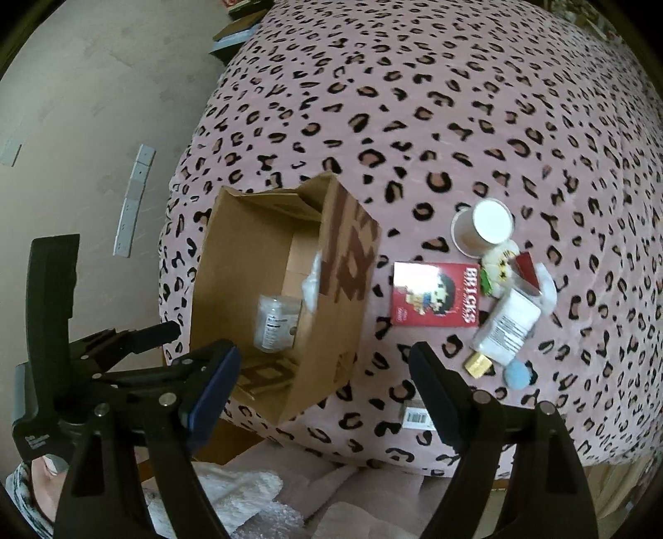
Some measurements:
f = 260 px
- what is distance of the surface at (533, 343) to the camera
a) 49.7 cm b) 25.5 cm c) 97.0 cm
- b)
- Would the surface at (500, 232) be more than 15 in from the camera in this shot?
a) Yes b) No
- b)
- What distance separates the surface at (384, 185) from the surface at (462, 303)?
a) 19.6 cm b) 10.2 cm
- a)
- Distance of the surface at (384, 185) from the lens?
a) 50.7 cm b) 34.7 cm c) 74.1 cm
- b)
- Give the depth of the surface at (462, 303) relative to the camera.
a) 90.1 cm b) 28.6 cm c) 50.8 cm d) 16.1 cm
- b)
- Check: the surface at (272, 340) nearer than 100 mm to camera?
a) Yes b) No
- b)
